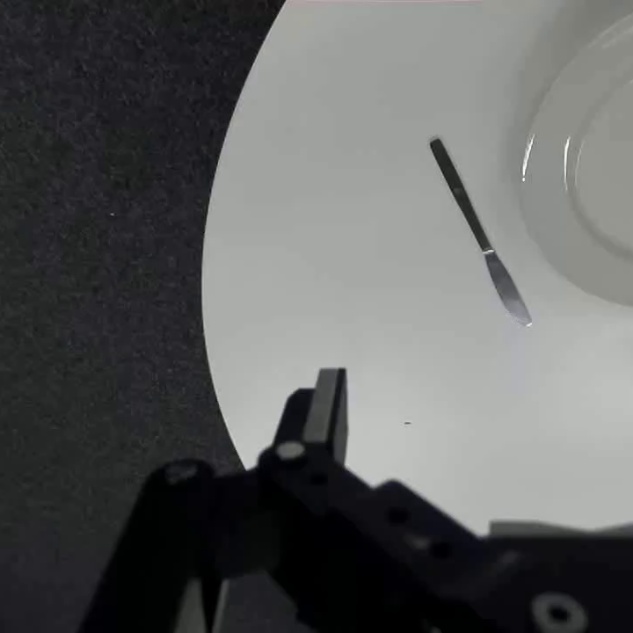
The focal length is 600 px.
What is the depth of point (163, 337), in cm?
155.9
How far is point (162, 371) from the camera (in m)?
1.620
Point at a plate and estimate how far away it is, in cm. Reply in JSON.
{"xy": [622, 165], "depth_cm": 49.2}
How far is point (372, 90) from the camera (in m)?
0.492
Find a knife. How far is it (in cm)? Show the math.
Position in the image: (501, 280)
Edge pixels: (430, 141), (525, 326)
Span in pixels = √((525 - 430)² + (326 - 141)²) = 208 px
True span ≈ 20.0 cm
Depth = focal length · true span / span in pixels = 600 · 20.0 / 208 = 57.7 cm
